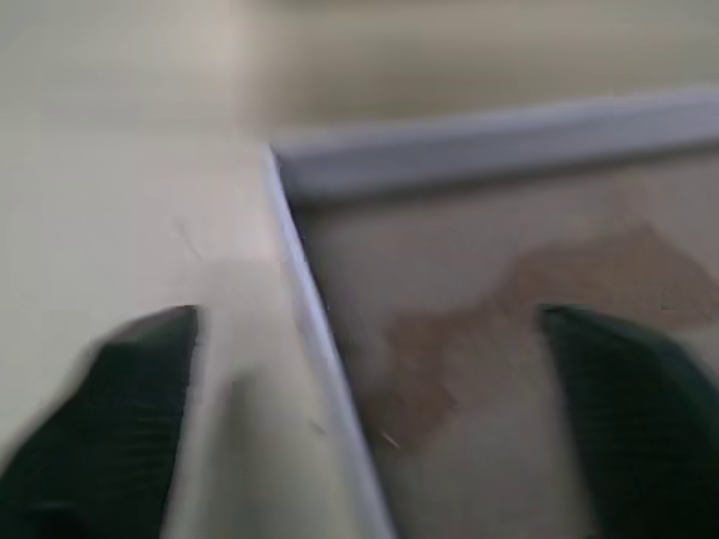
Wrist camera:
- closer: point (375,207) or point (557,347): point (557,347)
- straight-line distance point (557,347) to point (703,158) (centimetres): 11.2
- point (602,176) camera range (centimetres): 16.2
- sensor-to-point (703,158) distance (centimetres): 17.3
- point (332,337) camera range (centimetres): 11.7
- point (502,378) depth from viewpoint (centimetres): 12.1
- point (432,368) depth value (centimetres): 12.0
